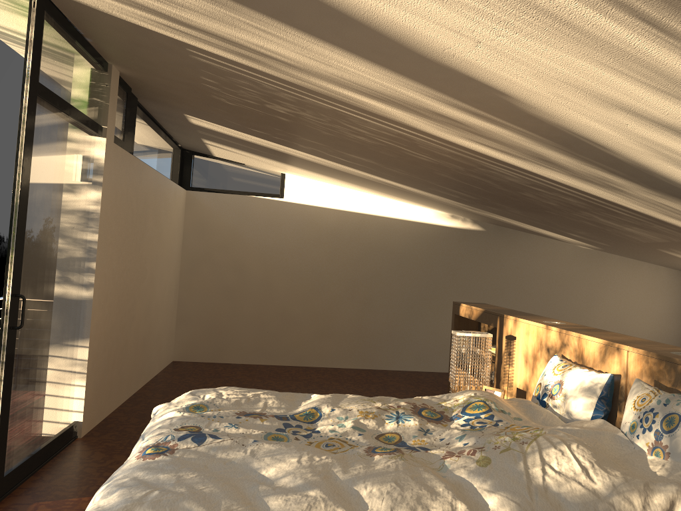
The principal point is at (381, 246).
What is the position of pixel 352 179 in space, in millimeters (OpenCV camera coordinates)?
(-322, -729, 6428)

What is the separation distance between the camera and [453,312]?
5.41 metres

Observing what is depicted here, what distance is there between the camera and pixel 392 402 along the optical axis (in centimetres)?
273

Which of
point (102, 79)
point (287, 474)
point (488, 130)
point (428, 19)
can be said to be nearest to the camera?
point (287, 474)

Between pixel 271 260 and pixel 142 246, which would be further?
pixel 271 260

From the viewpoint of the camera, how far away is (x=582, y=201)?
193 inches

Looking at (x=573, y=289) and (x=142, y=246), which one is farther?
(x=573, y=289)

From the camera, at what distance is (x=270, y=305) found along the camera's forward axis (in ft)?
22.8

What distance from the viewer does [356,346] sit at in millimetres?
7098

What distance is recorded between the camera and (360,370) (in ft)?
23.0

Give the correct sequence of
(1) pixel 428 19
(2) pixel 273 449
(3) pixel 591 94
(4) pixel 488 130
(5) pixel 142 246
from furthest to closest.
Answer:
(5) pixel 142 246
(4) pixel 488 130
(3) pixel 591 94
(1) pixel 428 19
(2) pixel 273 449

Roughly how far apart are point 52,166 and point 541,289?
5.82 meters

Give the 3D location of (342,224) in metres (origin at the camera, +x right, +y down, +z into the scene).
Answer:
(-0.48, -0.27, 7.10)

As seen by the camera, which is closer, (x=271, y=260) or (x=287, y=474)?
(x=287, y=474)

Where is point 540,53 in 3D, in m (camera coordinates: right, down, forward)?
(0.63, -0.76, 2.33)

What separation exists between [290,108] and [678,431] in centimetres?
305

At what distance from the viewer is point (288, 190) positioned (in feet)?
23.0

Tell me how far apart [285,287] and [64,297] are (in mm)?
3608

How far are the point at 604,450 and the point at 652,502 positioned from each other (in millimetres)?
426

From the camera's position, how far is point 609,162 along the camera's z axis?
358 centimetres

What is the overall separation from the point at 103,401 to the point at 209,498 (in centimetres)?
311

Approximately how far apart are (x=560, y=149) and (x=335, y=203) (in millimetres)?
3916

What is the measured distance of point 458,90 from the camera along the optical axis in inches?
116
